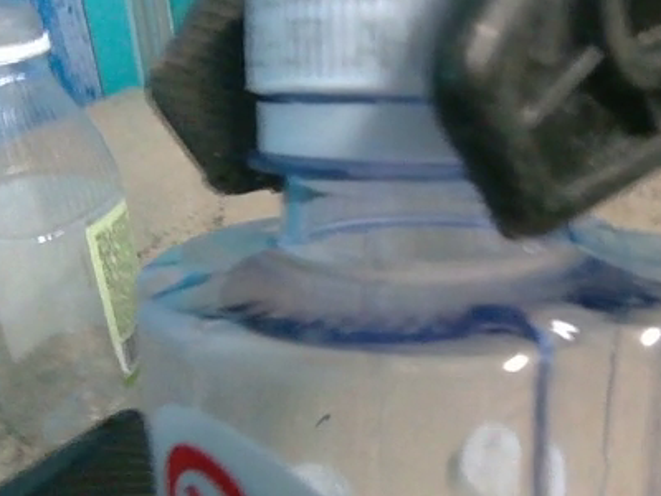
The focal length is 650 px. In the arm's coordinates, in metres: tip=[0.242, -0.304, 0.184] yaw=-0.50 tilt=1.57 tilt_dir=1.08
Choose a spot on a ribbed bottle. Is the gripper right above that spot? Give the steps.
Ribbed bottle: at (9, 184)
Spot straight below the gripper: below the picture
Gap right in the picture ≈ -0.157 m
Gap up in the picture ≈ 0.146 m
Picture right, in the arm's axes = (cos(yaw), sin(yaw)) = (cos(-0.50), sin(-0.50)) = (0.878, -0.479)
Picture up, in the arm's axes = (-sin(yaw), cos(yaw)) = (0.479, 0.878)
Move = gap right · picture right + gap up · picture up = -0.157 · (0.878, -0.479) + 0.146 · (0.479, 0.878) = (-0.068, 0.203) m
Goal = tip + move = (0.242, -0.304) + (-0.068, 0.203) = (0.174, -0.101) m
Length of the move = √((-0.068)² + 0.203²) = 0.214 m
Lined up (within 0.02 m)? 0.214 ≥ 0.02, so no
